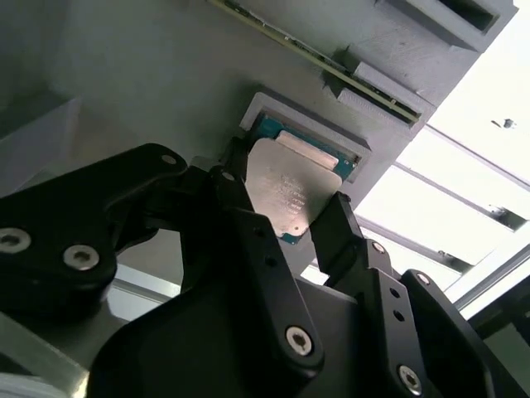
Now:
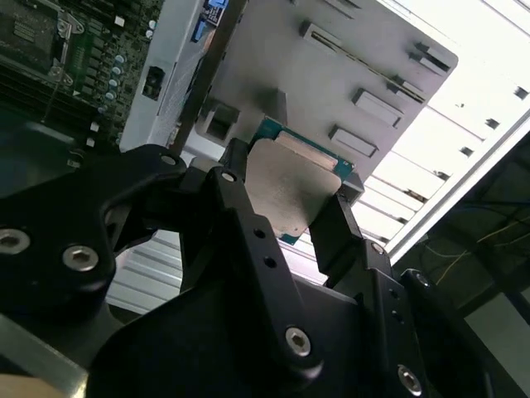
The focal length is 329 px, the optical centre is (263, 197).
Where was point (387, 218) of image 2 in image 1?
hidden
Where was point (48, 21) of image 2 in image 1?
out of view
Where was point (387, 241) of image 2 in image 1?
hidden
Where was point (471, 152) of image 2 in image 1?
[521, 221]
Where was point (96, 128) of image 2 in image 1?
out of view
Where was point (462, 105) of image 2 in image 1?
[510, 125]
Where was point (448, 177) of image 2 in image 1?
[469, 266]
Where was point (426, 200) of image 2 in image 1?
hidden
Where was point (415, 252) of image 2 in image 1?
hidden
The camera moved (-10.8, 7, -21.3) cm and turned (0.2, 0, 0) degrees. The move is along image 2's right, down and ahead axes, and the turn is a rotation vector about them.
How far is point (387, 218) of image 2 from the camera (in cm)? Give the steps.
Match in image 1: hidden, so can't triangulate
Depth ~ 45.4 cm
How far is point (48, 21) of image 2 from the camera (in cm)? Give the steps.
Match in image 1: out of view, so can't triangulate
Depth ~ 31.0 cm
